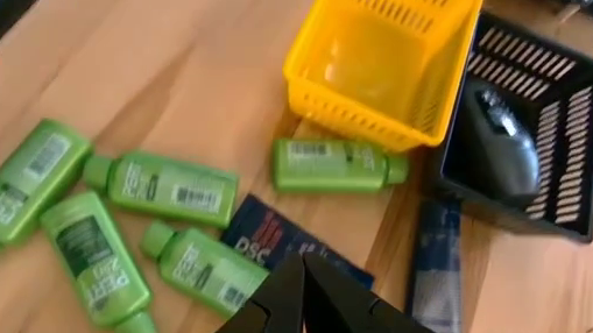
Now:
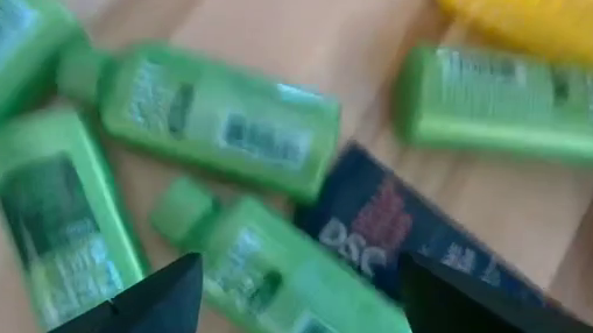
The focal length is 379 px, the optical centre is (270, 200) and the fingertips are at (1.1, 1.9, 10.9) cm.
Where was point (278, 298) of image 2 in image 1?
[211, 278]
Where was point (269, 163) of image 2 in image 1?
[201, 210]
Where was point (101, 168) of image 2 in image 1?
[111, 221]
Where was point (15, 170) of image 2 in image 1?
[64, 227]
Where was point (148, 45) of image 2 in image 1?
[132, 154]
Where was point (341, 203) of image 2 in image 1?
[245, 227]
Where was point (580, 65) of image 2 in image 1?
[361, 143]
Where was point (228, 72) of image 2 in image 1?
[176, 165]
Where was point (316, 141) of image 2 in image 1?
[225, 196]
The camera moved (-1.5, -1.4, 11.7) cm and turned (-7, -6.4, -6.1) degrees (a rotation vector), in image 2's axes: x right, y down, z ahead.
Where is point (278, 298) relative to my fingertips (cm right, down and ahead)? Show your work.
Match in image 1: (211, 278)
Lens distortion: small
Corrected for the turn = (211, 278) rotated by (7, 6.4, 6.1) degrees = (249, 226)
Shift in y = 226 − 298 = -72 px
Pixels from centre = 226 − 200 = 26 px
Depth = (focal length × move down − pixels from centre × move ahead) ÷ shift = (379 × (-1.4) − 26 × 11.7) ÷ (-72) = (-530.6 − 304.2) ÷ (-72) = -834.8 ÷ (-72) = 11.6 cm
Right of the camera = (x − centre x) × depth ÷ focal length = (278 − 270) × 11.6 ÷ 379 = 0.2 cm
Down from the camera = (y − centre y) × depth ÷ focal length = (298 − 200) × 11.6 ÷ 379 = 3.0 cm
Offset = (right, down, depth) − fingertips = (0.2, 3.0, 11.6) − (1.1, 1.9, 10.9) = (-0.9, 1.1, 0.7) cm
Between the fingers? maybe
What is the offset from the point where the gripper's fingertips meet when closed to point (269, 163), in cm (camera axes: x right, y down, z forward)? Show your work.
Match in image 1: (201, 210)
Lens distortion: small
Corrected for the turn = (201, 210) rotated by (7, 6.4, 6.1) degrees = (246, 159)
Shift in x = 246 − 269 = -23 px
Pixels from centre = 246 − 270 = -24 px
Depth = (focal length × move right − pixels from centre × move ahead) ÷ shift = (379 × (-1.5) − (-24) × 11.7) ÷ (-23) = (-568.5 − (-280.8)) ÷ (-23) = -287.7 ÷ (-23) = 12.5 cm
Right of the camera = (x − centre x) × depth ÷ focal length = (269 − 270) × 12.5 ÷ 379 = 0.0 cm
Down from the camera = (y − centre y) × depth ÷ focal length = (163 − 200) × 12.5 ÷ 379 = -1.2 cm
Offset = (right, down, depth) − fingertips = (0.0, -1.2, 12.5) − (1.1, 1.9, 10.9) = (-1.1, -3.1, 1.6) cm
Between the fingers? no
